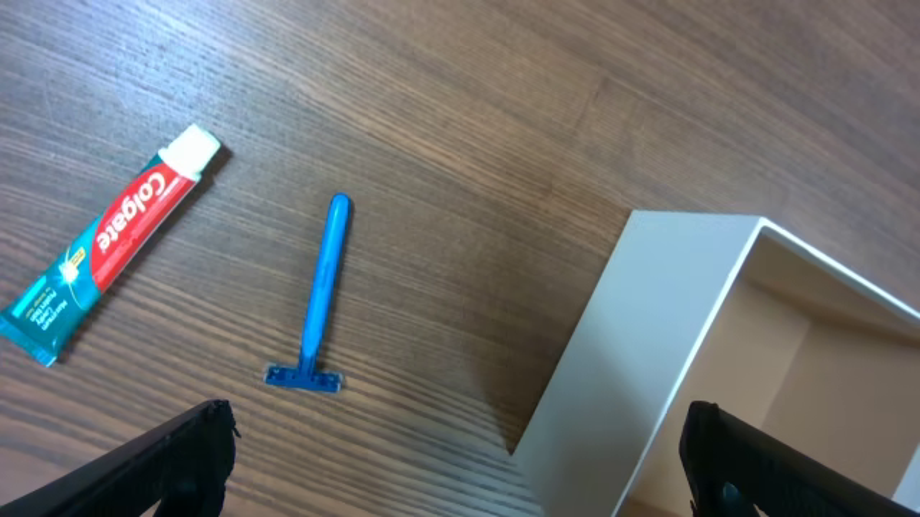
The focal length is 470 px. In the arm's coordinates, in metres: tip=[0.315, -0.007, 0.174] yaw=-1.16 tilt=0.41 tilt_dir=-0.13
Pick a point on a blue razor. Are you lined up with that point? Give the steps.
Blue razor: at (298, 378)
Where the gripper would land: (388, 283)
Gap right in the picture ≈ -0.051 m
Gap up in the picture ≈ -0.052 m
Picture right, in the arm's axes = (cos(yaw), sin(yaw)) = (cos(-1.16), sin(-1.16)) = (0.399, -0.917)
Picture up, in the arm's axes = (-sin(yaw), cos(yaw)) = (0.917, 0.399)
Move = gap right × picture right + gap up × picture up = -0.051 × (0.399, -0.917) + (-0.052) × (0.917, 0.399) = (-0.068, 0.026) m
Goal = tip + move = (0.315, -0.007) + (-0.068, 0.026) = (0.247, 0.019) m
Length of the move = √((-0.068)² + 0.026²) = 0.073 m
Lined up (within 0.02 m)? 0.073 ≥ 0.02, so no
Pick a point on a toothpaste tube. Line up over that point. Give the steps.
Toothpaste tube: at (39, 322)
Where the gripper would land: (388, 283)
Gap right in the picture ≈ -0.173 m
Gap up in the picture ≈ -0.015 m
Picture right, in the arm's axes = (cos(yaw), sin(yaw)) = (cos(-1.16), sin(-1.16)) = (0.399, -0.917)
Picture up, in the arm's axes = (-sin(yaw), cos(yaw)) = (0.917, 0.399)
Move = gap right × picture right + gap up × picture up = -0.173 × (0.399, -0.917) + (-0.015) × (0.917, 0.399) = (-0.083, 0.153) m
Goal = tip + move = (0.315, -0.007) + (-0.083, 0.153) = (0.232, 0.146) m
Length of the move = √((-0.083)² + 0.153²) = 0.174 m
Lined up to begin with (within 0.02 m)? 0.174 ≥ 0.02, so no
